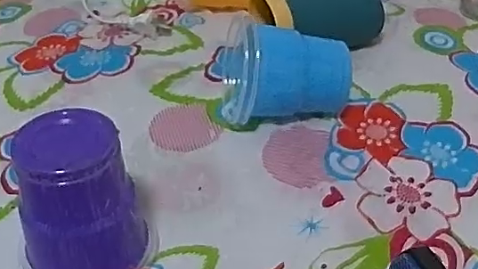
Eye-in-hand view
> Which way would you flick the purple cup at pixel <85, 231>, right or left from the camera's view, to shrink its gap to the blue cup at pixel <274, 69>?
right
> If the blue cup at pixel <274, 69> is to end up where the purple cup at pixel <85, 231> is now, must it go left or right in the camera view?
left
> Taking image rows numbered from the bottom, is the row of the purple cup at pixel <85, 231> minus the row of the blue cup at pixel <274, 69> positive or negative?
negative
